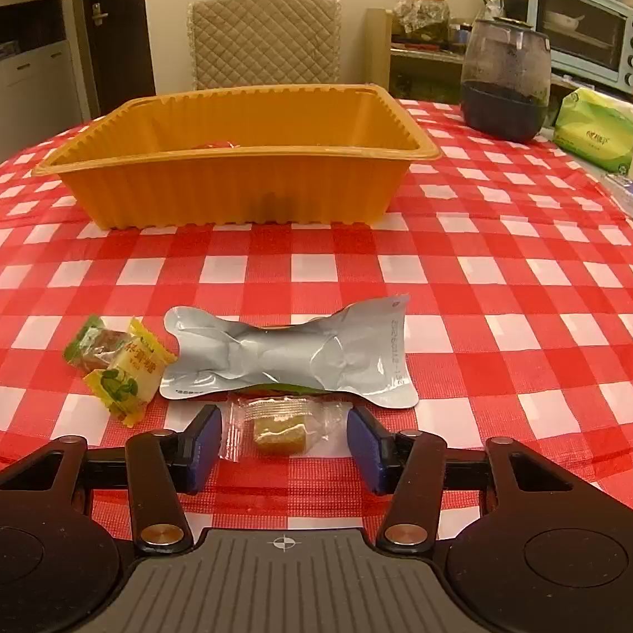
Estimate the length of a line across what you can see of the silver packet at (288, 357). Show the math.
Physical size ≈ 10.5 cm
Endpoints: (174, 363), (404, 351)
Size in the image = √((404 − 174)² + (363 − 351)²) = 230 px
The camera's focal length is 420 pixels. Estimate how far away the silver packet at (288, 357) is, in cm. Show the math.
Depth = focal length × physical size ÷ size in the image = 420 × 10.5 ÷ 230 = 19.2 cm
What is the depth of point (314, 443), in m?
0.164
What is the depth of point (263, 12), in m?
0.949
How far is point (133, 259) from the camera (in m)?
0.269
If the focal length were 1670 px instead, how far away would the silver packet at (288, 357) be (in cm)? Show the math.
Depth = focal length × physical size ÷ size in the image = 1670 × 10.5 ÷ 230 = 76.2 cm
